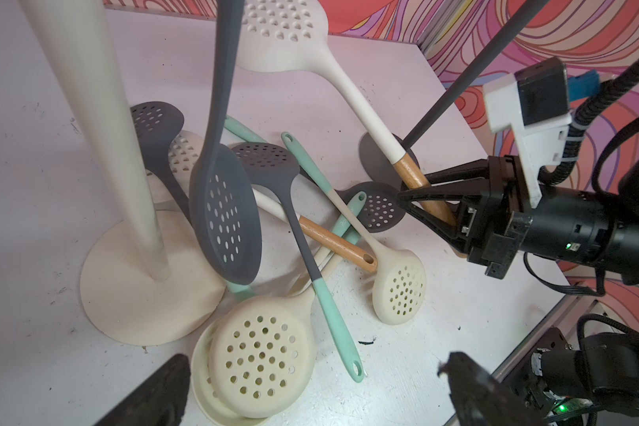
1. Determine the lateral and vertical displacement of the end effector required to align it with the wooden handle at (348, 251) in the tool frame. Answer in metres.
right by 0.041 m and down by 0.103 m
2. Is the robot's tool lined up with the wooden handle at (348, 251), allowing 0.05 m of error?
no
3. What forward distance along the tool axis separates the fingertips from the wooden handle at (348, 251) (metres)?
~0.230 m
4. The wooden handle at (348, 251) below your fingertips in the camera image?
no
